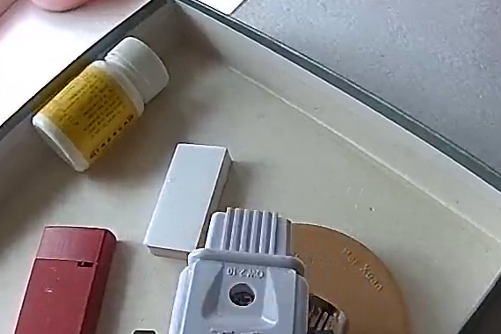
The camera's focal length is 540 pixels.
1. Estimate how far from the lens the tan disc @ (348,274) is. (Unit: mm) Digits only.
184
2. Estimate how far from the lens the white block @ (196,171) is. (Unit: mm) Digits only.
226
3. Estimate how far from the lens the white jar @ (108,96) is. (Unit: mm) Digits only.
236
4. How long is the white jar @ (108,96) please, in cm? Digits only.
6.4
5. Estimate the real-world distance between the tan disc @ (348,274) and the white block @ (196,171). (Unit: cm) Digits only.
7.9
